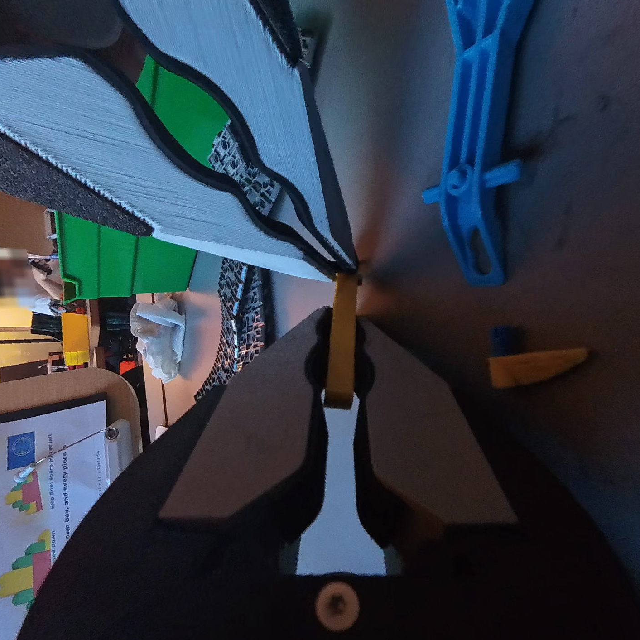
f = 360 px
the spot at pixel [163, 165] distance from viewpoint ... 4 inches
the spot at pixel [445, 66] distance from viewpoint ... 5 inches
the spot at pixel [52, 599] distance from viewpoint ... 2 inches
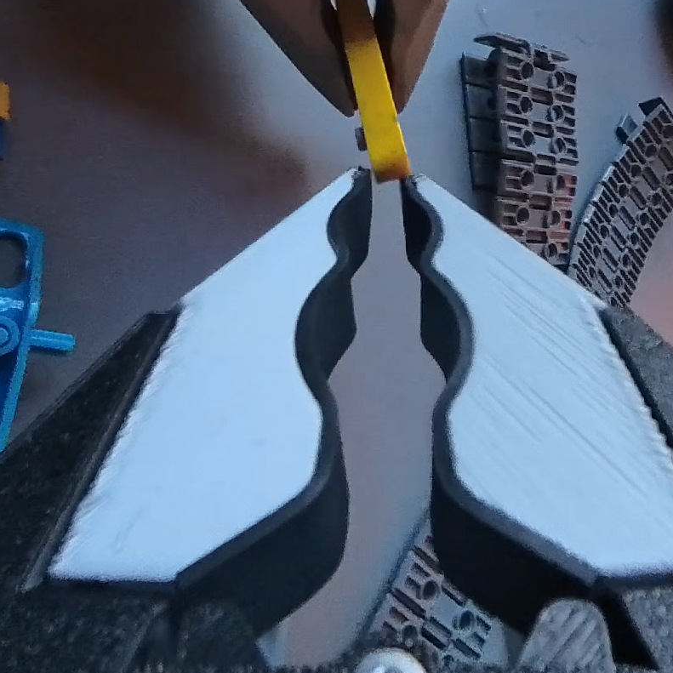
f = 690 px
the spot at pixel [37, 40] distance from viewpoint ... 6 inches
the spot at pixel [428, 426] distance from viewpoint ... 8 inches
the spot at pixel [647, 27] distance from viewpoint ... 12 inches
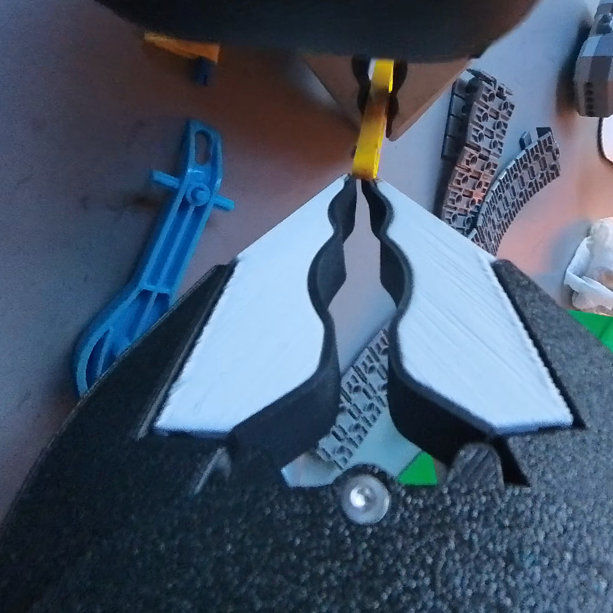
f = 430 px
the spot at pixel [67, 123] distance from viewpoint ... 5 inches
the spot at pixel [2, 148] distance from viewpoint ... 5 inches
the spot at pixel [531, 240] distance from viewpoint ... 12 inches
